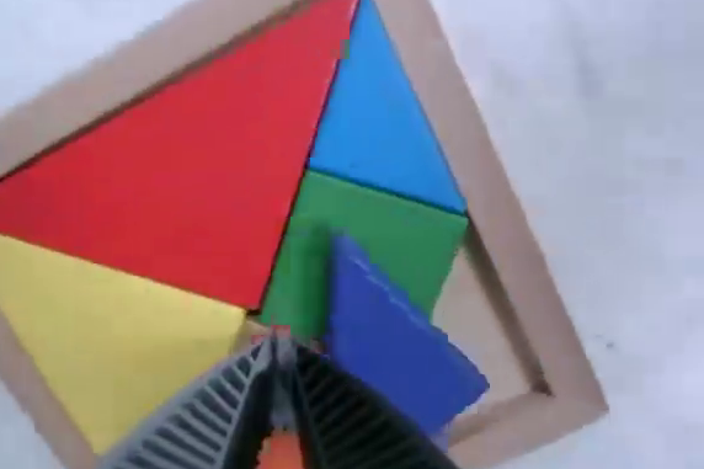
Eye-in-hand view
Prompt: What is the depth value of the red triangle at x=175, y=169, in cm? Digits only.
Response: 11.1

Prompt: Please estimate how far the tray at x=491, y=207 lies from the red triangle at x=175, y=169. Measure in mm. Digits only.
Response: 64

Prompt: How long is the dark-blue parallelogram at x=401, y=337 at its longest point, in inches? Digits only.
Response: 1.5

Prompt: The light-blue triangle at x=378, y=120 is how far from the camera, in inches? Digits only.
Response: 4.2

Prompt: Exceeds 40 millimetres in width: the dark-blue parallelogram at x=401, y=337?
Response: no

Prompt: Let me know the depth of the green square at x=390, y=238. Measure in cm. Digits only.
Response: 11.2

